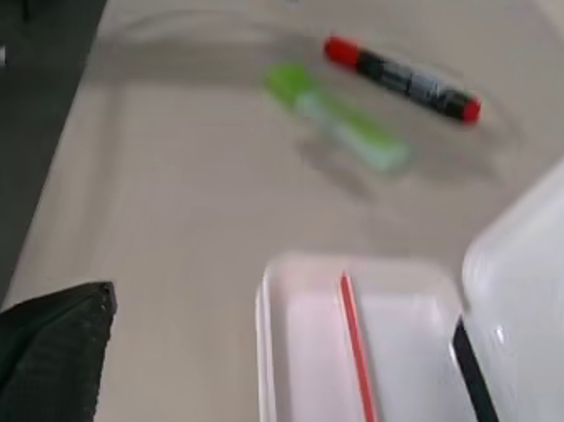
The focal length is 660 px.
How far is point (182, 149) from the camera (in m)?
0.388
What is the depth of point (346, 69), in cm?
48.7
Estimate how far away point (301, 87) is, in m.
0.431
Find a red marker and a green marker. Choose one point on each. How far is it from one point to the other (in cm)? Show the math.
Red marker: pixel (387, 74), depth ≈ 46.7 cm
Green marker: pixel (291, 82), depth ≈ 43.7 cm
Offset across the image ≈ 7.0 cm
Depth offset = 46.7 - 43.7 = 3.0 cm
Total distance = sqrt(offset across the image^2 + depth offset^2) = sqrt(7.0^2 + 3.0^2) = 7.6 cm
